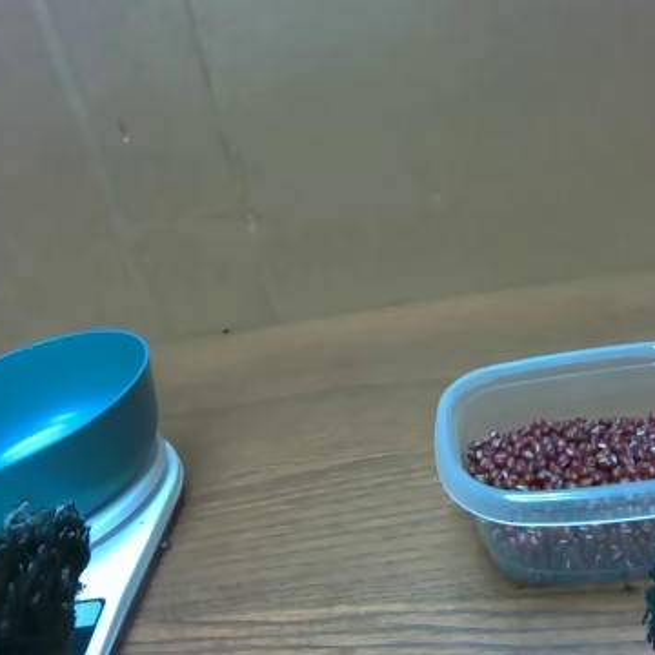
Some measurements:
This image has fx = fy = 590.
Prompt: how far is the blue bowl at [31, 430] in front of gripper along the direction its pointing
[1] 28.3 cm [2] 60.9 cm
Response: 1

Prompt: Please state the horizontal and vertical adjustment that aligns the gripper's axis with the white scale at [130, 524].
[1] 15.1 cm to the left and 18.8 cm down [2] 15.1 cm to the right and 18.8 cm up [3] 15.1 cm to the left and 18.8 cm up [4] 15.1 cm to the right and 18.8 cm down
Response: 1

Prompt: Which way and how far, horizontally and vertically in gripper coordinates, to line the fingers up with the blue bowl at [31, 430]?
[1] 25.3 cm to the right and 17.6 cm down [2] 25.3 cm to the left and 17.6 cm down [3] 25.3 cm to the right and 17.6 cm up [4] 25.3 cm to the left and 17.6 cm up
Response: 2

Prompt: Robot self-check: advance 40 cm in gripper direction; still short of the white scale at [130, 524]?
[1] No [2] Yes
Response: 1

